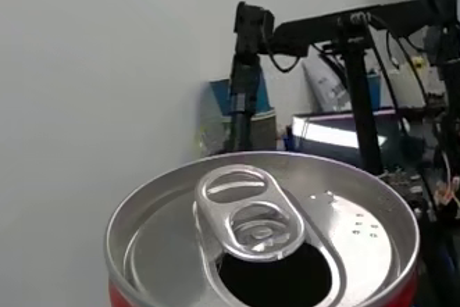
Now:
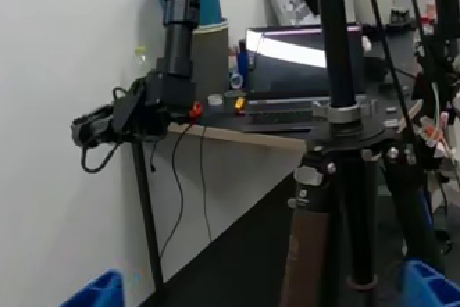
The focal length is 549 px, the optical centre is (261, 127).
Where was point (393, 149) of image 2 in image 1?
[417, 210]
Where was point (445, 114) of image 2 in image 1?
[457, 179]
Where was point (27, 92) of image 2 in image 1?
[101, 176]
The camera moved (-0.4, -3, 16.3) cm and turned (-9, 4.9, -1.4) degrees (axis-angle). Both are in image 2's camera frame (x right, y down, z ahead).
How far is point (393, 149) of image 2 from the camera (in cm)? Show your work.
Same point in image 1: (417, 210)
Lens distortion: small
Corrected for the turn = (417, 210) rotated by (9, -4.9, 1.4) degrees = (365, 125)
Shift in x = 365 - 393 = -28 px
Pixels from centre = 365 - 261 = 104 px
Depth = (focal length * move right - pixels from centre * move ahead) / shift = (549 * (-0.4) - 104 * 16.3) / (-28) = (-219.6 - 1695.2) / (-28) = -1914.8 / (-28) = 68.4 cm
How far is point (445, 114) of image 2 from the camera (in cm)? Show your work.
Same point in image 1: (457, 179)
Lens distortion: small
Corrected for the turn = (457, 179) rotated by (9, -4.9, 1.4) degrees = (405, 96)
Shift in x = 405 - 445 = -40 px
Pixels from centre = 405 - 261 = 144 px
Depth = (focal length * move right - pixels from centre * move ahead) / shift = (549 * (-0.4) - 144 * 16.3) / (-40) = (-219.6 - 2347.2) / (-40) = -2566.8 / (-40) = 64.2 cm
